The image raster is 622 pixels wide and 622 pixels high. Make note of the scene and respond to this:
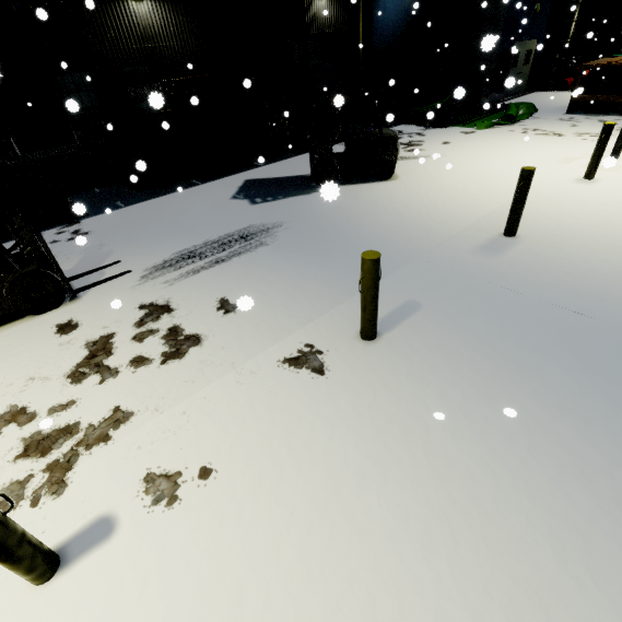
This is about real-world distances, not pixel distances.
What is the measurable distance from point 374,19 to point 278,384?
80.8ft

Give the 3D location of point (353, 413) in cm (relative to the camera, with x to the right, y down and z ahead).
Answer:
(43, 105, 355)

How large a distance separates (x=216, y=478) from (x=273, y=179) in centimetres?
999

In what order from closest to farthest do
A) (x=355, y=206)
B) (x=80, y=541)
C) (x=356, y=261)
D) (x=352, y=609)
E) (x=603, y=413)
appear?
1. (x=352, y=609)
2. (x=80, y=541)
3. (x=603, y=413)
4. (x=356, y=261)
5. (x=355, y=206)

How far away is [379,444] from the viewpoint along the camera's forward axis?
3.24 meters

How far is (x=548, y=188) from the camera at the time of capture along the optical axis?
8.26 m

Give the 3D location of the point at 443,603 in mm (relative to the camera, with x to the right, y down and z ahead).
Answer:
(870, 1930, 2267)

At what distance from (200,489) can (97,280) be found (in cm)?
528

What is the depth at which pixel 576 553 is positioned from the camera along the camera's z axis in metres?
2.45

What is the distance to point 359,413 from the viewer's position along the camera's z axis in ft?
11.6

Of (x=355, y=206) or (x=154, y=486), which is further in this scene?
(x=355, y=206)

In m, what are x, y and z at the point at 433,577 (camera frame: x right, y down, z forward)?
(0.85, 1.85, 2.38)

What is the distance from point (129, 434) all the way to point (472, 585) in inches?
134

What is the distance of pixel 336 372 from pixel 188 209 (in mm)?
7547

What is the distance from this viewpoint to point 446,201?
852cm

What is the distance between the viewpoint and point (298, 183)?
10757mm

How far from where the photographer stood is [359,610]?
2.27 meters

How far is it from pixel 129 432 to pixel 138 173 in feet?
33.3

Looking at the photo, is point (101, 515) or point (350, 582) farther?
point (101, 515)

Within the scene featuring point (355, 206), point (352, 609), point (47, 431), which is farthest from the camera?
point (355, 206)

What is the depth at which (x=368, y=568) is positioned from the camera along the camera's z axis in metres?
2.44

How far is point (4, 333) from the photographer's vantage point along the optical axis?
5.43 m

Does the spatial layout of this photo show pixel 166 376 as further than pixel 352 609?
Yes
